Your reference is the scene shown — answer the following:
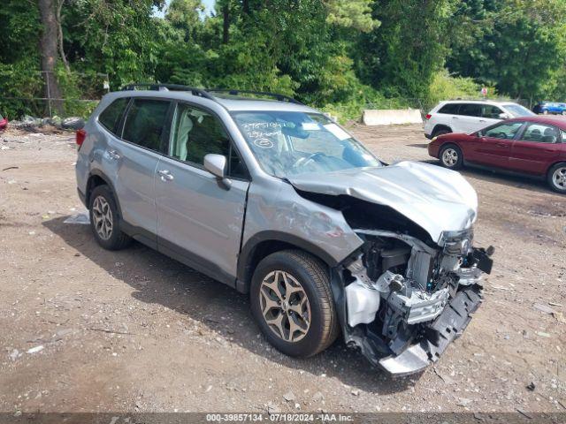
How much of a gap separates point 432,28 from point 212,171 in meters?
33.2

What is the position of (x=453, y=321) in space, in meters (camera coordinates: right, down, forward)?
(1.26, 0.81, 3.55)

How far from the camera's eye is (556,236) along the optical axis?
7.22 m

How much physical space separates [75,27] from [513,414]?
71.2ft

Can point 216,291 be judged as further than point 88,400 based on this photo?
Yes

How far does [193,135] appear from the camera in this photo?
4.40 meters

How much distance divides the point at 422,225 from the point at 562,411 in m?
1.56

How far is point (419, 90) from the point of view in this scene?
112ft

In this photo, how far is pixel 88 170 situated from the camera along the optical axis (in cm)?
555

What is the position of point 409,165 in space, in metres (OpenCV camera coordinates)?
(1.16, -0.42, 4.37)

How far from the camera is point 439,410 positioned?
10.3 feet

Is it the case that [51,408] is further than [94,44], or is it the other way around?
[94,44]

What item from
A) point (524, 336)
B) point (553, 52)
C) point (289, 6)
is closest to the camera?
point (524, 336)

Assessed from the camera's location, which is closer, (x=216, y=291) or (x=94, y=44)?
(x=216, y=291)

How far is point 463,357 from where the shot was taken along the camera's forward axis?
3777mm

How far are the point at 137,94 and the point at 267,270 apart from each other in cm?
277

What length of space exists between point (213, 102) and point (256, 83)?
20641mm

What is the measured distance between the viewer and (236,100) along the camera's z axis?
4559 millimetres

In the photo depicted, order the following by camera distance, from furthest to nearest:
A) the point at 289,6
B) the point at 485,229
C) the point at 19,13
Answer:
the point at 289,6 → the point at 19,13 → the point at 485,229

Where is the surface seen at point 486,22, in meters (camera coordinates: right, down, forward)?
(14.60, -13.58, 34.38)

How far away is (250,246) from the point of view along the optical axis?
3.70 m

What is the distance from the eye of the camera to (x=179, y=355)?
3.59 metres

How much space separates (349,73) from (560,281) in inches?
1044
